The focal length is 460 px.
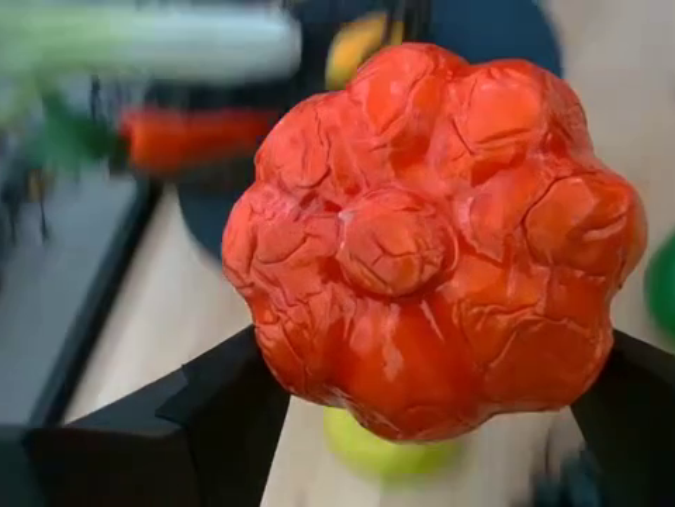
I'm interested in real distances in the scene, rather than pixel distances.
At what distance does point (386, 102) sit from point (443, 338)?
1.50 inches

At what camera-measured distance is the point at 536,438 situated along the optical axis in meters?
0.242

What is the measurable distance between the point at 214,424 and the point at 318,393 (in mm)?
18

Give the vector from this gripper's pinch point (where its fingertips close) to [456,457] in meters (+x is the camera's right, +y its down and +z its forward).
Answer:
(0.048, 0.099, 0.150)

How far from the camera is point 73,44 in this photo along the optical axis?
39.6 cm

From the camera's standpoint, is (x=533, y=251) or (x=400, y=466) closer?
(x=533, y=251)

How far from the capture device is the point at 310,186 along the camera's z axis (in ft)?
0.248

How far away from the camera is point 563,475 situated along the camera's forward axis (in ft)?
0.672

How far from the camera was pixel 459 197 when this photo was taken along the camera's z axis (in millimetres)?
67

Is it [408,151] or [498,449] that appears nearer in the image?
[408,151]

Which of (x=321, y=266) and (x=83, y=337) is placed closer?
(x=321, y=266)

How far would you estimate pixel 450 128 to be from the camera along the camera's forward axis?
0.226ft

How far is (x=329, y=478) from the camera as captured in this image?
288 mm

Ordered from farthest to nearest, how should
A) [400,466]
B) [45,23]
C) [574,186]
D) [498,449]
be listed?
[45,23] → [498,449] → [400,466] → [574,186]

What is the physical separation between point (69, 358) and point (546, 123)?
45.5cm

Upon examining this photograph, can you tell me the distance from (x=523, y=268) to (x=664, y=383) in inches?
1.17

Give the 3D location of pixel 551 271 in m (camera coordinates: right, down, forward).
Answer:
(0.031, 0.003, 0.063)

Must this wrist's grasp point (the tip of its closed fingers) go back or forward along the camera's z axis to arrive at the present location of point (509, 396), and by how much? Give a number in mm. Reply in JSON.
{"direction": "back", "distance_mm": 41}

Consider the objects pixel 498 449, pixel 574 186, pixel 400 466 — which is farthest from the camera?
pixel 498 449

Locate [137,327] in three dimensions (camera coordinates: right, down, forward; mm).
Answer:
(-178, 66, 426)

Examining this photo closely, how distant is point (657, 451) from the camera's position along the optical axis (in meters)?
0.067

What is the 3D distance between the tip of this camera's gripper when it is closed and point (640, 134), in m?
0.274

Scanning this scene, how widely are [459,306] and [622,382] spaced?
3.8 centimetres

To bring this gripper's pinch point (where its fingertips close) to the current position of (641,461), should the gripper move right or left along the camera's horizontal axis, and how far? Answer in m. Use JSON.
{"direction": "right", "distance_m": 0.030}

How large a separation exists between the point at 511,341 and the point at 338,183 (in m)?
0.036

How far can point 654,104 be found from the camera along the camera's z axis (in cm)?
29.1

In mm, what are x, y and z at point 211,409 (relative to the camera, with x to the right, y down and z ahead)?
(-18, 23, 68)
